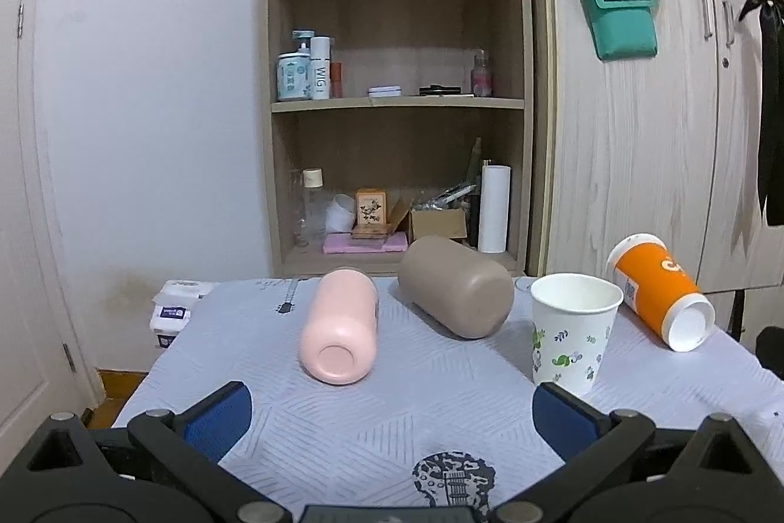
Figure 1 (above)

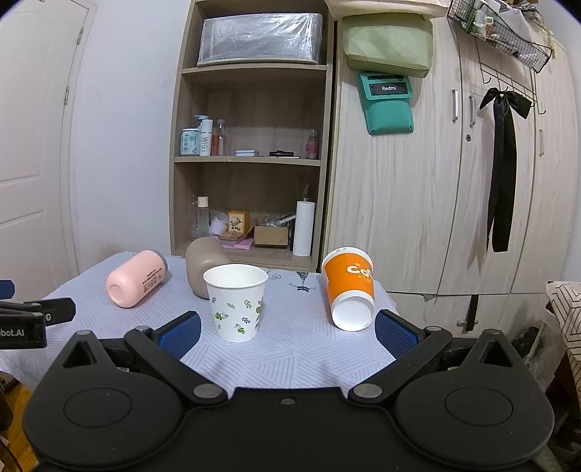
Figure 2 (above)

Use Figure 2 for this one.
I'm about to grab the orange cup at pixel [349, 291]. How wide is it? Approximately 2.8 inches
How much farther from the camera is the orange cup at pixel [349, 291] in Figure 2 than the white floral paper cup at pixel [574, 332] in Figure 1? 2.5 inches
